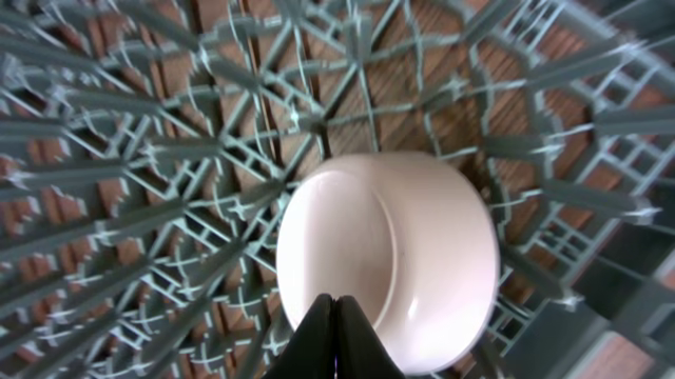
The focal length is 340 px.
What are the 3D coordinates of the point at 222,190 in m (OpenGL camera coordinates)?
(-0.080, -0.001, -0.244)

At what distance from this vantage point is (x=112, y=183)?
26.5 centimetres

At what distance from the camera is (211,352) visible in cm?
25.1

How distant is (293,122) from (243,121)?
0.123 ft

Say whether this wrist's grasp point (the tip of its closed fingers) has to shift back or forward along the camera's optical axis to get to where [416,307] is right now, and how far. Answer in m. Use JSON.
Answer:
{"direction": "forward", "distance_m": 0.037}

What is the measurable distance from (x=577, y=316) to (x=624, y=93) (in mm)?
149

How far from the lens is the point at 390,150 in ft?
0.808

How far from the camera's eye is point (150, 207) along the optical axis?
218 mm

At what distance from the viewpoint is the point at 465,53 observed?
0.771ft

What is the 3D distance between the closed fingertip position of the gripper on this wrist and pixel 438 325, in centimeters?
6.3

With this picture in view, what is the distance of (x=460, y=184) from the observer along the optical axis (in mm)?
158

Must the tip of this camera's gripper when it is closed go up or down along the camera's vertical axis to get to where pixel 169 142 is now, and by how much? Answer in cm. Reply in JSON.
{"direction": "up", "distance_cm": 5.9}

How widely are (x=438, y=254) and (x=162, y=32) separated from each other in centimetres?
19.7

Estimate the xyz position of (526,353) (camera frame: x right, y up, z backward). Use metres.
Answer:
(0.133, -0.114, -0.233)

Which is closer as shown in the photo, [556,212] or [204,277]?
[204,277]

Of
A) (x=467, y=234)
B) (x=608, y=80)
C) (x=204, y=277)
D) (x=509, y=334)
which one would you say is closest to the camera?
(x=467, y=234)

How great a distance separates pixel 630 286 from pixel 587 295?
27mm

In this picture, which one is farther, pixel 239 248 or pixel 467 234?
pixel 239 248

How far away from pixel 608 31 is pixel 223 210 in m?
0.277

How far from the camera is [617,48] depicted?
144mm

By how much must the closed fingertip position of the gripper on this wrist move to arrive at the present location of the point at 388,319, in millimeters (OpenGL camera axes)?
(21, -16, -37)

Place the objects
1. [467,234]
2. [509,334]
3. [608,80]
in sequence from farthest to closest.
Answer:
[509,334] → [608,80] → [467,234]

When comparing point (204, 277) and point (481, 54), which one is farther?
point (481, 54)

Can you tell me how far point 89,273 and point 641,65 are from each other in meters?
0.404

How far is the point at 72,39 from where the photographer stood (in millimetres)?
245

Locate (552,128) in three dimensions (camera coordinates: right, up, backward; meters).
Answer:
(0.138, 0.038, -0.216)

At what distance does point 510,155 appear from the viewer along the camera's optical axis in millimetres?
208
